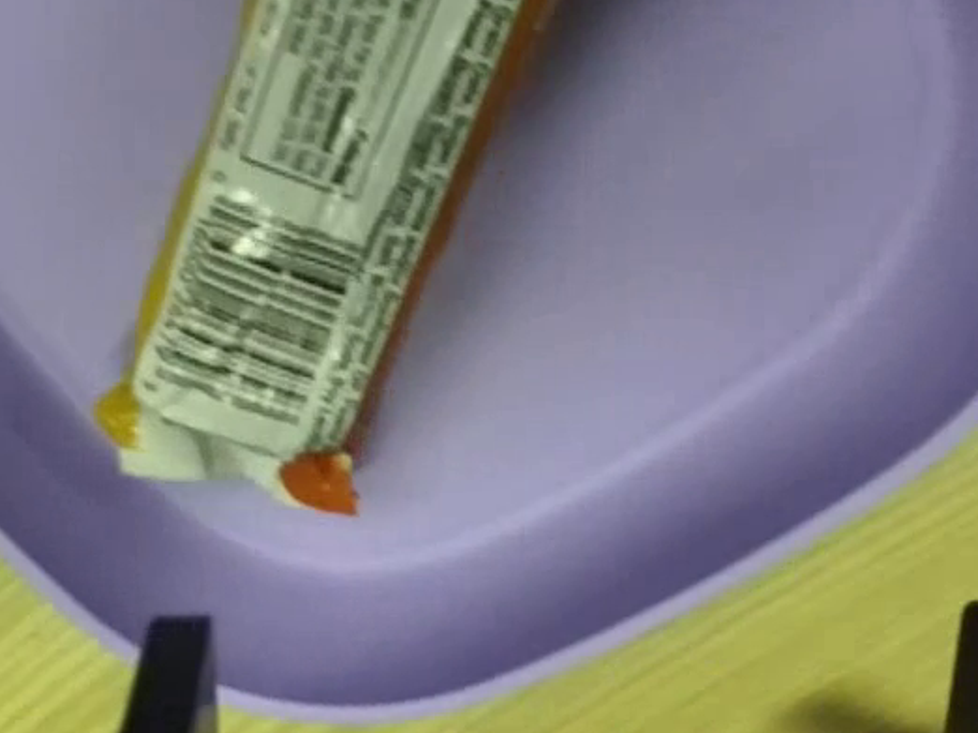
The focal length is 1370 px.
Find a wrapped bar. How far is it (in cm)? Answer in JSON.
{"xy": [345, 167], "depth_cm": 19.8}
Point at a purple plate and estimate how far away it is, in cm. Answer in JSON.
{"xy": [726, 224], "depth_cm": 22.4}
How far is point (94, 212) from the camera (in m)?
0.236
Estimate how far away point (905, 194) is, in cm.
21.8
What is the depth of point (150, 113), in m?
0.227
